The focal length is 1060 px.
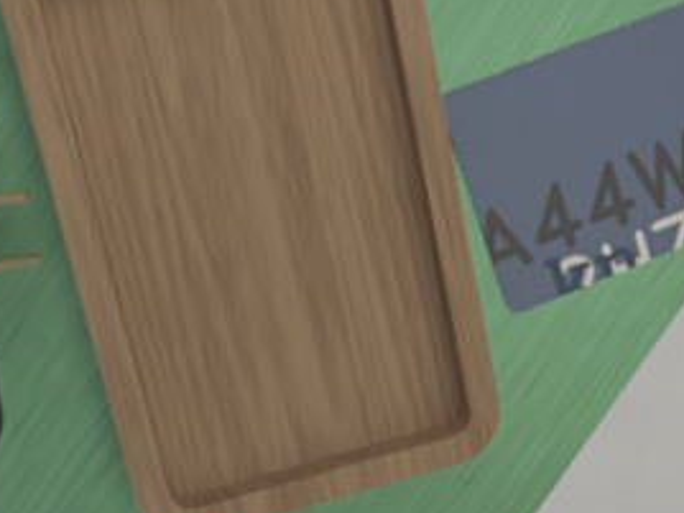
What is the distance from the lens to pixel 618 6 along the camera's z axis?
9.39 inches

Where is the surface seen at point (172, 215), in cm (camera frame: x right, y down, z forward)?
(-3.6, -0.9, 22.5)

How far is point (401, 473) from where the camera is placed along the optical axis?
9.27 inches

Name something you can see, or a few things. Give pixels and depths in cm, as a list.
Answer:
- card (636, 141): 24.4 cm
- tray (256, 195): 22.8 cm

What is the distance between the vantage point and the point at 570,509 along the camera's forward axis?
0.849ft

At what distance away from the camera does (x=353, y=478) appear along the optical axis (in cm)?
23.4

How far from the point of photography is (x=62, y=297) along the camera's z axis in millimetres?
227

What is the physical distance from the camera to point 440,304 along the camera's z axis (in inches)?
9.43

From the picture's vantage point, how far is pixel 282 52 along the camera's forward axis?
8.80 inches

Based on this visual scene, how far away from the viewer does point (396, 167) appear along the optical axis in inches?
9.14
